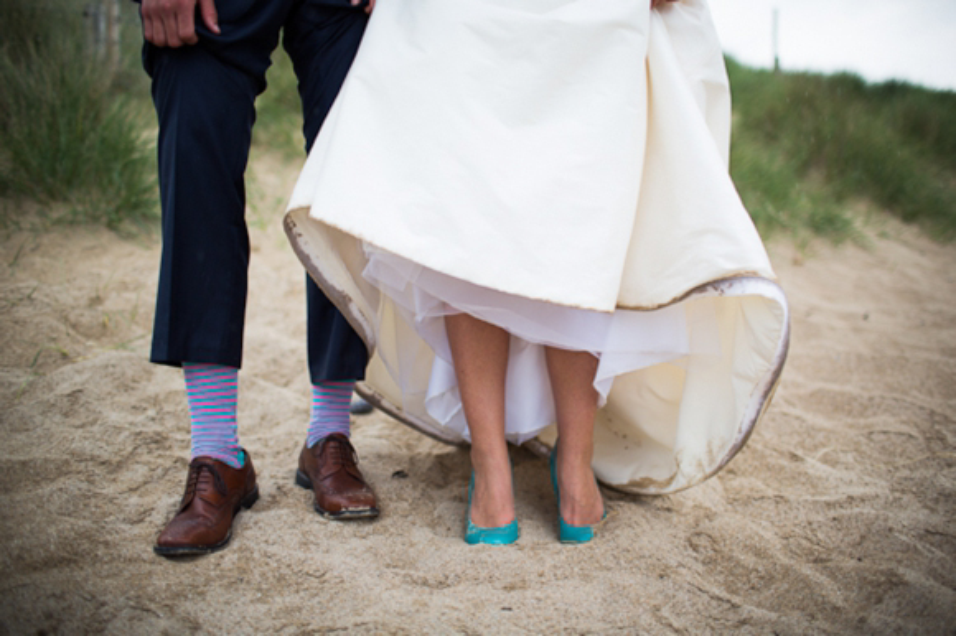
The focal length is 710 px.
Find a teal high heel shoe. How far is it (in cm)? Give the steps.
Location: (562, 524)
Edge pixels: (551, 450), (581, 542)
Apparent size = √((581 − 551)² + (542 − 450)²) = 97 px
Physical size ≈ 17.8 cm
Depth = focal length × physical size ÷ apparent size = 710 × 17.8 ÷ 97 = 130.3 cm
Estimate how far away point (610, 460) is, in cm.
153.0
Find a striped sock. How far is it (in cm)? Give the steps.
Location: (215, 411)
Edge pixels: (206, 364), (224, 462)
Apparent size = √((224 − 206)² + (462 − 364)²) = 100 px
Physical size ≈ 17.9 cm
Depth = focal length × physical size ÷ apparent size = 710 × 17.9 ÷ 100 = 127.1 cm
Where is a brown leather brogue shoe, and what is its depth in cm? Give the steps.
Location: (208, 508)
Edge pixels: (170, 556), (248, 453)
Apparent size = √((248 − 170)² + (556 − 453)²) = 129 px
Physical size ≈ 22.1 cm
Depth = focal length × physical size ÷ apparent size = 710 × 22.1 ÷ 129 = 121.6 cm
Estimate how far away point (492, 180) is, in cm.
113.6
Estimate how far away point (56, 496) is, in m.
1.279
